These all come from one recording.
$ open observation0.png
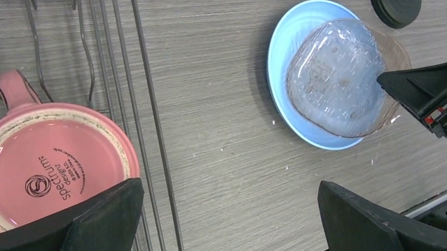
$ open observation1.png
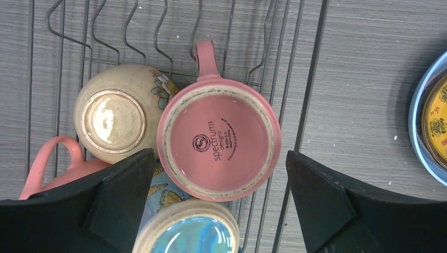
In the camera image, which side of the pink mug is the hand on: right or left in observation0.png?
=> right
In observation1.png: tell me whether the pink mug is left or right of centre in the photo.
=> left
